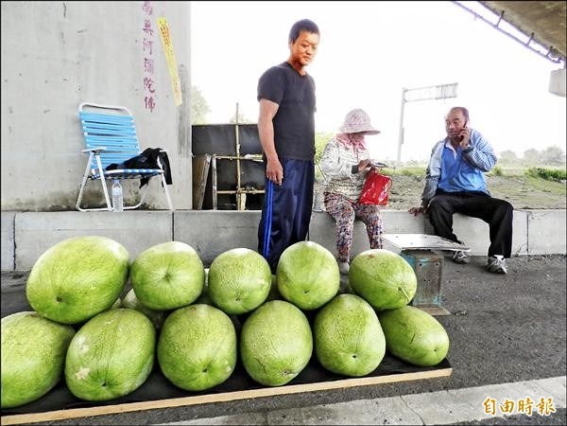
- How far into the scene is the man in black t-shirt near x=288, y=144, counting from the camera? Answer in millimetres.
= 2632
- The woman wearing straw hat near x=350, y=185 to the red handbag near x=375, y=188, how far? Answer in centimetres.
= 20.9
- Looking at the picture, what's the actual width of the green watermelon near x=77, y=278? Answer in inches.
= 11.5
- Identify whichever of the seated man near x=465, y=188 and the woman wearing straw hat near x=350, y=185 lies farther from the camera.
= seated man
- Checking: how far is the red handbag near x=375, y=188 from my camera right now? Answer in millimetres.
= 3077
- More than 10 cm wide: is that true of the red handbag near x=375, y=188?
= yes
